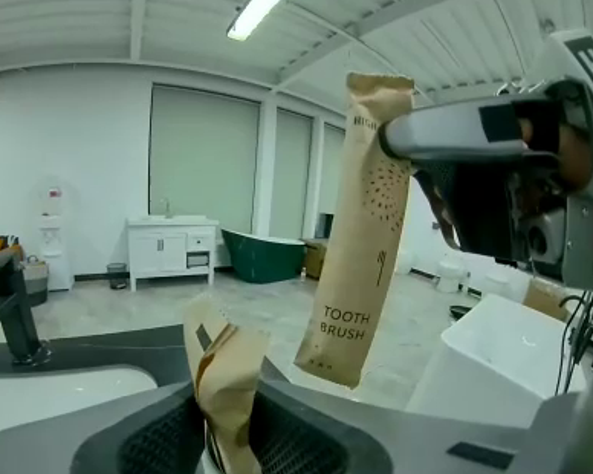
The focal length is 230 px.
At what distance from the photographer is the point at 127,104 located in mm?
2352

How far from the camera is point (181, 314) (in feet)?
6.414

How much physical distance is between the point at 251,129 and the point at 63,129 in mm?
2711

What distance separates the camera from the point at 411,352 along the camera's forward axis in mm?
2042

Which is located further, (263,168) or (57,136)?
(263,168)

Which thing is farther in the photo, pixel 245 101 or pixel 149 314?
pixel 245 101

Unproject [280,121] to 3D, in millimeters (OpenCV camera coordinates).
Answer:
(-208, -2020, 3978)

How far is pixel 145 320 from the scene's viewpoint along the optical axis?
1693mm

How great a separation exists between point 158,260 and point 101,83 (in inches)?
98.47

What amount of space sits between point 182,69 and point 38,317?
11.855 feet

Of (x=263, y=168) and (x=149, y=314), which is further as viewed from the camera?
(x=263, y=168)

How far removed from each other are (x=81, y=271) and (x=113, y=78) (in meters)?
2.644

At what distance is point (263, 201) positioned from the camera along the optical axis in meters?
3.850

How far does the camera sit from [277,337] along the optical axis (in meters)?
1.995

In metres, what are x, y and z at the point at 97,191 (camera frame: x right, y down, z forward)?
(-2.429, -0.675, 2.232)

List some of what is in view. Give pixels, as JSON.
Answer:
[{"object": "crumpled kraft-paper toothbrush packet", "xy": [233, 396]}]

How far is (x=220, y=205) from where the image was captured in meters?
3.466

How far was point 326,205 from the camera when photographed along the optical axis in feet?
16.462
